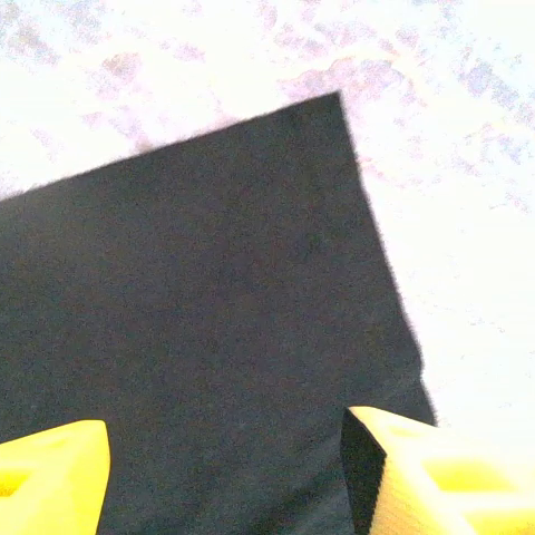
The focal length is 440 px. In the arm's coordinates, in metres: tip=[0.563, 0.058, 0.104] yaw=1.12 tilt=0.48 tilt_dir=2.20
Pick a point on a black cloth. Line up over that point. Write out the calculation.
Black cloth: at (191, 294)
Going straight down, the gripper lands at: (176, 348)
Error right in the picture ≈ 0.007 m
Error up in the picture ≈ 0.021 m
Picture right, in the arm's axes = (cos(yaw), sin(yaw)) = (cos(1.12), sin(1.12)) = (0.436, 0.900)
Picture up, in the arm's axes = (-sin(yaw), cos(yaw)) = (-0.900, 0.436)
Move = error right × picture right + error up × picture up = 0.007 × (0.436, 0.900) + 0.021 × (-0.900, 0.436) = (-0.016, 0.015) m
Target = tip + move = (0.563, 0.058) + (-0.016, 0.015) = (0.547, 0.073) m
Length of the move = √((-0.016)² + 0.015²) = 0.022 m
Already lined up (within 0.02 m)? 0.022 ≥ 0.02, so no
